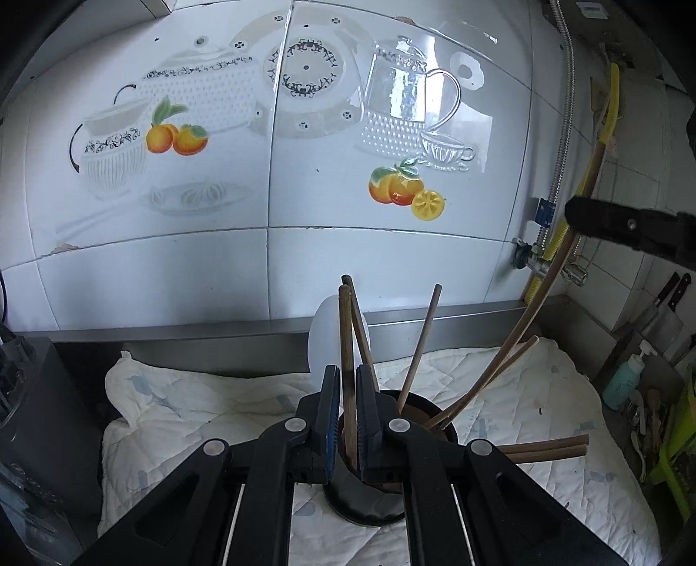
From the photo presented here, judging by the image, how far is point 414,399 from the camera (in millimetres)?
237

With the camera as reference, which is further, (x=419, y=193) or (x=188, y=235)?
(x=419, y=193)

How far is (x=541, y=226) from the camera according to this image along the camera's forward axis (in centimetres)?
32.3

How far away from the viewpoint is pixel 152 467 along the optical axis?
20.4 cm

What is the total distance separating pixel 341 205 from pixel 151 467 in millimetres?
373

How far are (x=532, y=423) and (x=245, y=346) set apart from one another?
43.7 centimetres

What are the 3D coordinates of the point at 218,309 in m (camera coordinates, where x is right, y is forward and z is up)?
(-0.148, 0.279, -0.008)

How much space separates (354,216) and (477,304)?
10.17 inches

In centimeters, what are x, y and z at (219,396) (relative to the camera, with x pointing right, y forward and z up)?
(-15.9, 28.9, -11.7)

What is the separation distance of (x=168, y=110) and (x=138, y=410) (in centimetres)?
34.0

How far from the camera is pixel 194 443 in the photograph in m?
0.251

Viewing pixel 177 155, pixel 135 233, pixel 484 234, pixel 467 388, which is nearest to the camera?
pixel 177 155

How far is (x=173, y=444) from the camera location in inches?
9.46

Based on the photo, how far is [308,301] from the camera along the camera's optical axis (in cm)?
31.1

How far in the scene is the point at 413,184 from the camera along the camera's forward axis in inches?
10.61

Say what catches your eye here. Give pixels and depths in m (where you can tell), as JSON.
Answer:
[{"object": "black utensil holder", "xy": [367, 503], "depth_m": 0.178}, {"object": "wooden chopstick", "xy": [346, 349]}, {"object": "quilted cloth", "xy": [544, 435], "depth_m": 0.300}]

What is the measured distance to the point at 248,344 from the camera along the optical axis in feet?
0.924
